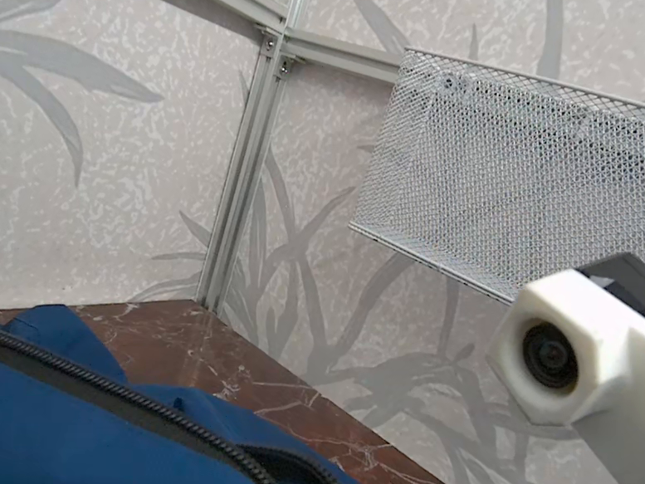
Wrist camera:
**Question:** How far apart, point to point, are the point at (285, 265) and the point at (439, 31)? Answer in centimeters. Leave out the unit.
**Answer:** 34.4

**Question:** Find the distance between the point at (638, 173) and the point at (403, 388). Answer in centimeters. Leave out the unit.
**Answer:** 33.7

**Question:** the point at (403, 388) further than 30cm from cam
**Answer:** yes

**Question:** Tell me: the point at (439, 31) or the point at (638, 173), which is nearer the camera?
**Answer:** point at (638, 173)

